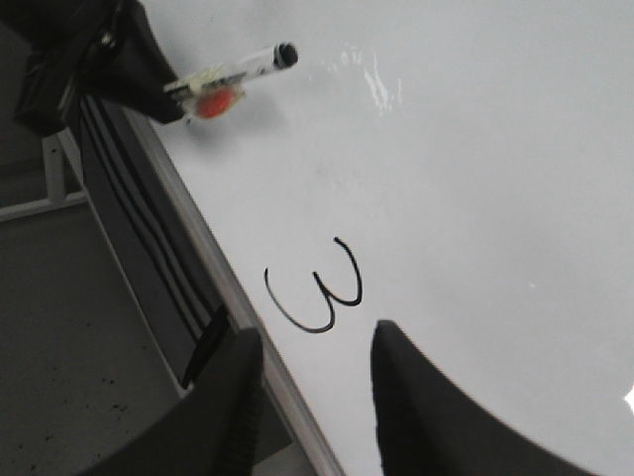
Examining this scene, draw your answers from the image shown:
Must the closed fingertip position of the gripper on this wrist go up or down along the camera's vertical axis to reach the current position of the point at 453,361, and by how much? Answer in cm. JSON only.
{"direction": "down", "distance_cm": 5.2}

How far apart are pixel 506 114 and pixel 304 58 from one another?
6.12 inches

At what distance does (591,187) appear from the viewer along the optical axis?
278 mm

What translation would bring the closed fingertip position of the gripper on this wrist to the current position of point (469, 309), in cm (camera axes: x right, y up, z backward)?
(9.1, -1.9, -18.6)

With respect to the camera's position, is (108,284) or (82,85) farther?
(108,284)

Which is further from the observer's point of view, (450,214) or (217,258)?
(217,258)

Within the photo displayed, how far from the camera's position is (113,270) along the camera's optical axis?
48.50 inches

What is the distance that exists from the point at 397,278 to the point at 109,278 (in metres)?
1.07

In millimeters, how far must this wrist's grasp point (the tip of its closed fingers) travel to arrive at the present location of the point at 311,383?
243

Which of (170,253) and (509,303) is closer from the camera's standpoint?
(509,303)

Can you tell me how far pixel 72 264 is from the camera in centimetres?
120.9

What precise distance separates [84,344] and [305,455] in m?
0.95

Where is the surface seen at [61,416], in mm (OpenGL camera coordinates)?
(-547, -399, -1033)

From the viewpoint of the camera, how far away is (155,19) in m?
0.43

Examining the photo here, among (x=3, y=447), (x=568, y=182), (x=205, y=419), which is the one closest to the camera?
(x=205, y=419)

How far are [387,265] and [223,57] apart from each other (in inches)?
8.61

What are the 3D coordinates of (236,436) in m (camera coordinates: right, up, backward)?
(-0.015, -0.037, -0.087)

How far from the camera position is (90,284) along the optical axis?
3.932 ft

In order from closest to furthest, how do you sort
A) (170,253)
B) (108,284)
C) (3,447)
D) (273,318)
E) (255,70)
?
(255,70) → (273,318) → (170,253) → (3,447) → (108,284)

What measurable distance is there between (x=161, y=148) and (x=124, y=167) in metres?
0.20

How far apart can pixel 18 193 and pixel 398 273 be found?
1.19m

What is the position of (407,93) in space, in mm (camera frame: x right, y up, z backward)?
(59, 91, -332)

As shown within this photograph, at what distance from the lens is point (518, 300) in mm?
291

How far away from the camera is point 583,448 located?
0.27m

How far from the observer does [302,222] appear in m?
0.36

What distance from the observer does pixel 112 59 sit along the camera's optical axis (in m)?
0.29

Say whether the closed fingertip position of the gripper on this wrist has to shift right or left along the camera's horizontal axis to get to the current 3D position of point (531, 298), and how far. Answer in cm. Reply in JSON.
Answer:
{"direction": "right", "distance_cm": 12.3}
